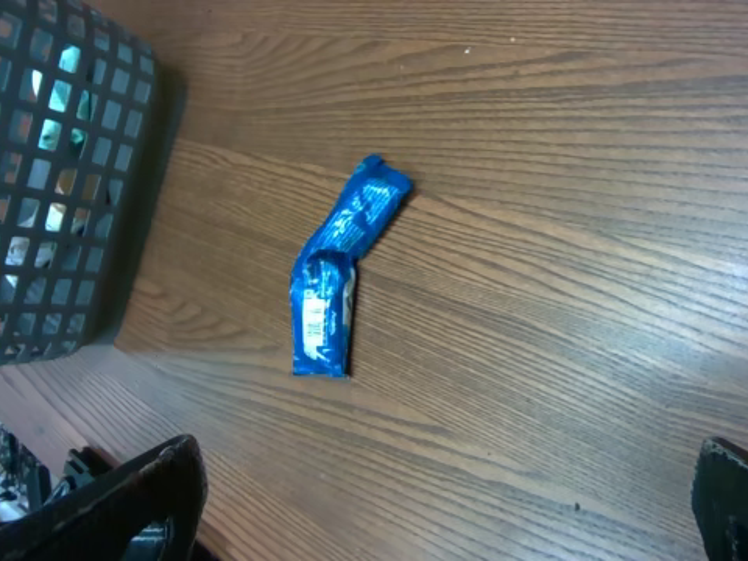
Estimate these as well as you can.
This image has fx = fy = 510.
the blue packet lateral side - Left.
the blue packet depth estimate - 15.7 inches.
